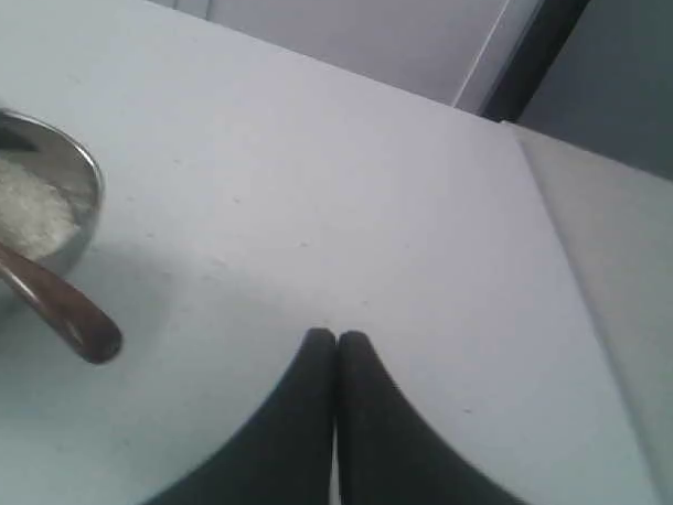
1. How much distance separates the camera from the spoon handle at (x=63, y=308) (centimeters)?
About 20.6 cm.
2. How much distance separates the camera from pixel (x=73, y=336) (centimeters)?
About 20.1 cm.
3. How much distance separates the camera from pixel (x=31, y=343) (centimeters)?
About 28.8 cm.
